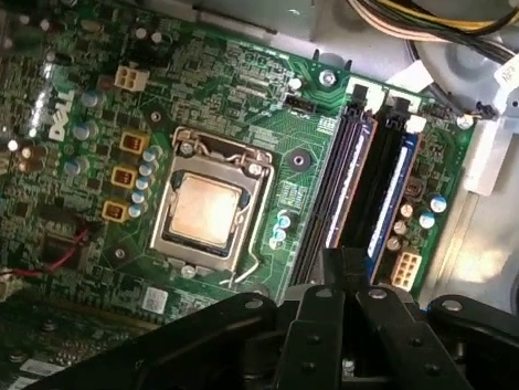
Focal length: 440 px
the processor socket @ (220, 180), width
I need it in mm.
Answer:
Approximately 50 mm.
